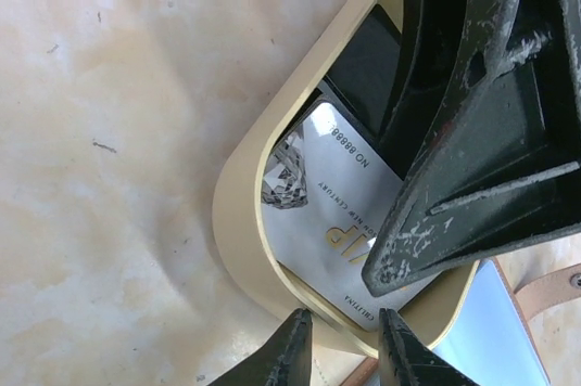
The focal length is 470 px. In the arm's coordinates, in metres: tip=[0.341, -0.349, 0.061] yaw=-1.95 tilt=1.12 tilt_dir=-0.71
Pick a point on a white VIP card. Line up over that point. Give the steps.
White VIP card: at (331, 184)
Where the gripper would land: (337, 321)
Offset right in the image ≈ 0.004 m
Offset up in the image ≈ 0.049 m
Image right, in the arm's axes = (cos(yaw), sin(yaw)) = (cos(-1.95), sin(-1.95)) = (-0.370, -0.929)
Image up, in the arm's axes = (-sin(yaw), cos(yaw)) = (0.929, -0.370)
Move = offset right × image right + offset up × image up = 0.004 × (-0.370, -0.929) + 0.049 × (0.929, -0.370) = (0.044, -0.022) m
New position = tip + move = (0.341, -0.349) + (0.044, -0.022) = (0.385, -0.371) m
Distance to move = √(0.044² + (-0.022)²) = 0.049 m
Lined up already (within 0.02 m)? 0.049 ≥ 0.02, so no
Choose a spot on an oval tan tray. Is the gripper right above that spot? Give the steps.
Oval tan tray: at (277, 290)
Where the gripper would land: (337, 321)
Offset right in the image ≈ -0.020 m
Offset up in the image ≈ 0.009 m
Image right, in the arm's axes = (cos(yaw), sin(yaw)) = (cos(-1.95), sin(-1.95)) = (-0.370, -0.929)
Image up, in the arm's axes = (-sin(yaw), cos(yaw)) = (0.929, -0.370)
Move = offset right × image right + offset up × image up = -0.020 × (-0.370, -0.929) + 0.009 × (0.929, -0.370) = (0.016, 0.015) m
New position = tip + move = (0.341, -0.349) + (0.016, 0.015) = (0.357, -0.334) m
Distance to move = √(0.016² + 0.015²) = 0.022 m
Lined up (within 0.02 m)? 0.022 ≥ 0.02, so no
